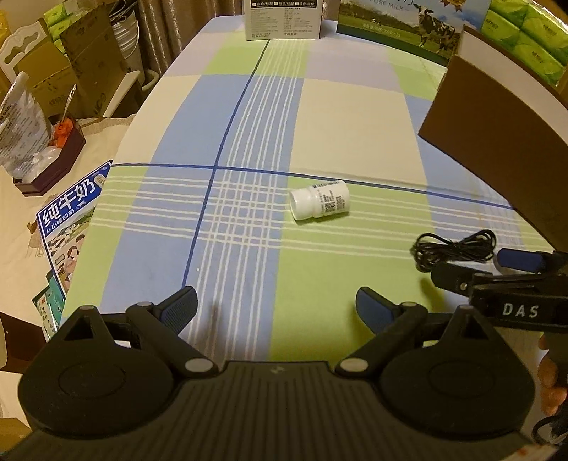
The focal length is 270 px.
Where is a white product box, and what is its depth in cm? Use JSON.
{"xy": [284, 17], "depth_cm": 34.3}
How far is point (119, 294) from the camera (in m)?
0.19
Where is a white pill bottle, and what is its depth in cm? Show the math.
Pixel: (319, 205)
Opposite edges: (290, 206), (349, 195)
Size in the image = sqrt((349 - 290)^2 + (206 - 195)^2) = 60 px
Physical size: about 5.0 cm
Distance from the camera = focal length * physical size / size in the image = 270 * 5.0 / 60 = 22.5 cm
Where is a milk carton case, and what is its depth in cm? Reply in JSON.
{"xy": [401, 21], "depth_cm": 33.6}
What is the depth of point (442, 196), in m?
0.24
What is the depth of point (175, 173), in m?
0.25
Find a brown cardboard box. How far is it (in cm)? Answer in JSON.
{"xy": [497, 141], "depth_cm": 20.0}
